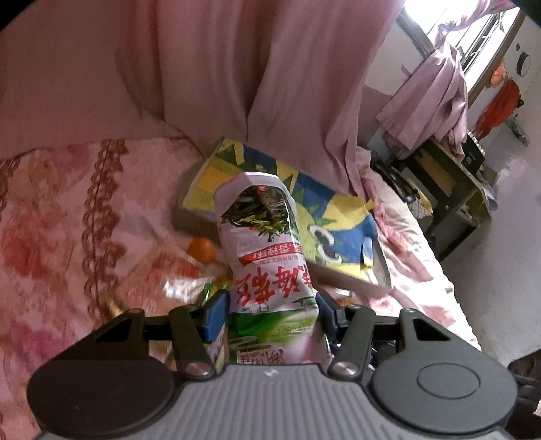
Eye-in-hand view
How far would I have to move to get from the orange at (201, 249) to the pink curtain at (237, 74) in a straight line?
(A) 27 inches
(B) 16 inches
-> B
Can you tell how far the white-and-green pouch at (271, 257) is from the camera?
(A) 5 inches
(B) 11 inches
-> A
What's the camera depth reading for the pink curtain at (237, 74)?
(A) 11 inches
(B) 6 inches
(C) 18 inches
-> C
